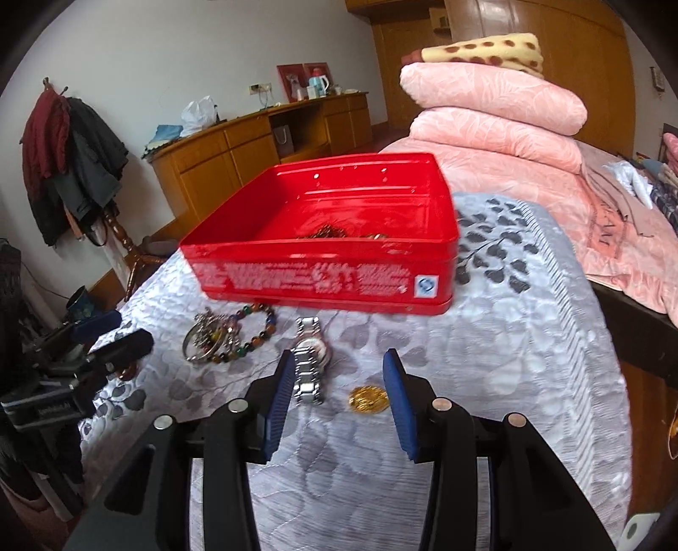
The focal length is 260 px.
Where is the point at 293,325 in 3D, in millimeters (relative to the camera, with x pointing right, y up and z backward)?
(-37, -31, -212)

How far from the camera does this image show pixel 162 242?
4.529ft

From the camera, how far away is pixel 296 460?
5.12 inches

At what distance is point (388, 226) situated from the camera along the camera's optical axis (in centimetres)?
30.4

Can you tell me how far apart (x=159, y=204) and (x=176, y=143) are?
0.602 m

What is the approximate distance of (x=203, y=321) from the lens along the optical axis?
21.9 centimetres

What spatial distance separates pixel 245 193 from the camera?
12.45 inches

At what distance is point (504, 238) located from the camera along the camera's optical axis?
24.8cm

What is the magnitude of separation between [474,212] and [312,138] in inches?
89.05

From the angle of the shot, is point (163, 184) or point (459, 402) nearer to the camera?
point (459, 402)

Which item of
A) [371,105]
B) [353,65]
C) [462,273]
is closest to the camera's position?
[462,273]

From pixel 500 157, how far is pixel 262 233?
0.754 m

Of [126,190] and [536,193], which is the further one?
[126,190]

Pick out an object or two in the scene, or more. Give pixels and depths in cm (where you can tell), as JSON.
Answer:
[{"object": "coat stand", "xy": [129, 246], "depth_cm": 117.8}, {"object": "coloured bead bracelet", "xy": [259, 335]}, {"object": "red box", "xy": [331, 254], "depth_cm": 17.7}, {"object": "silver watch", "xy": [309, 365], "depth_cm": 17.0}]

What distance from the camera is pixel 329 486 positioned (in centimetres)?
11.6

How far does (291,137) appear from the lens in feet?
5.939

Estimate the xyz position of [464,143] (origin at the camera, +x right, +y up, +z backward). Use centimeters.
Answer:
(41.9, 48.4, -69.8)

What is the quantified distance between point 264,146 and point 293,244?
1.790 meters
